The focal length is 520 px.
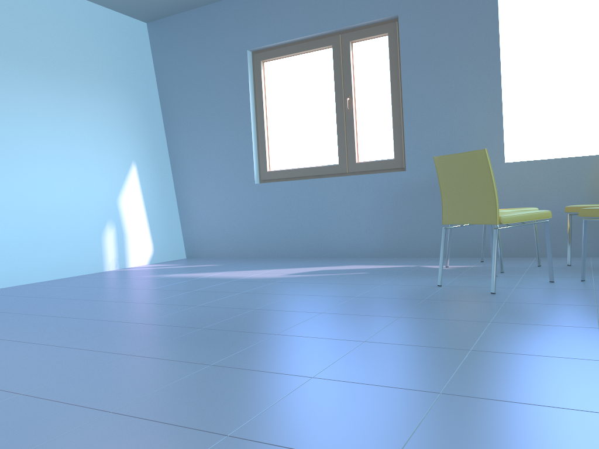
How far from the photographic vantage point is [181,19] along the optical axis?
5.26 m

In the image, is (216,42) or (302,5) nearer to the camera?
(302,5)

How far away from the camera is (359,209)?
175 inches

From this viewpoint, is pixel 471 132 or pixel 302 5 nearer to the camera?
pixel 471 132

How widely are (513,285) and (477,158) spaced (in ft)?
2.33

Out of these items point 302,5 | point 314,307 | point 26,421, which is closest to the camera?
point 26,421

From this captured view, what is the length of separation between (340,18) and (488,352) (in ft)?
11.8

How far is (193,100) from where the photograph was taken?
207 inches

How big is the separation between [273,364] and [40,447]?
67 cm

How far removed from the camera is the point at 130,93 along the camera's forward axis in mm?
5108

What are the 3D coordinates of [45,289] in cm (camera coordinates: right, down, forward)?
(-175, 45, 358)

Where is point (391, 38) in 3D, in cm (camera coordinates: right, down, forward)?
(76, -154, 429)

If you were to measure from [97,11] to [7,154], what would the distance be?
1832 mm

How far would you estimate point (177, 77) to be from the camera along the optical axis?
17.5 feet

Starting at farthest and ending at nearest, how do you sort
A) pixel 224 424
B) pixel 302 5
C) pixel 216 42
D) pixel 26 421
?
pixel 216 42, pixel 302 5, pixel 26 421, pixel 224 424

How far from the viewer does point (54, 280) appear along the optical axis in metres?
4.07

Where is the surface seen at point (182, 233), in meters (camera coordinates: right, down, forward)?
(-1.22, 0.09, 5.42)

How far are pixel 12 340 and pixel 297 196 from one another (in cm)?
297

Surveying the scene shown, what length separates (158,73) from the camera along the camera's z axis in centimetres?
545

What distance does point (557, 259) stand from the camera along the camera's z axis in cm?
361

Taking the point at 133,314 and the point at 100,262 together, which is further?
the point at 100,262

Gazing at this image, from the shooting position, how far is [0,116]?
3.90 metres

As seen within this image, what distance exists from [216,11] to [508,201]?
325 cm
